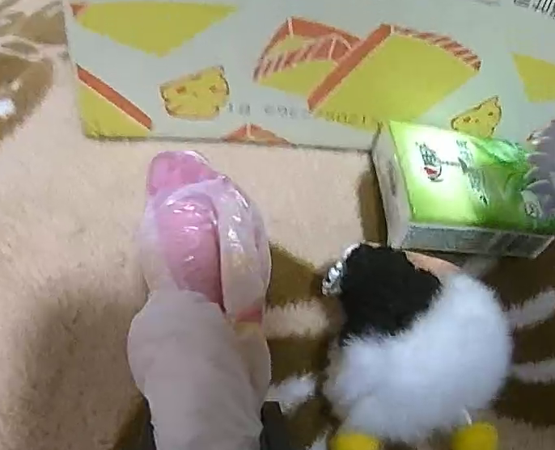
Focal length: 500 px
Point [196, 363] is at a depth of 9.8 cm.
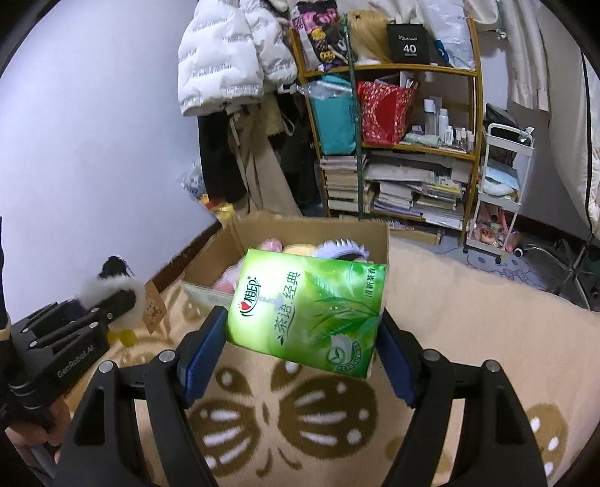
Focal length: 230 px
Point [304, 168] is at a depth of 111.4 cm.
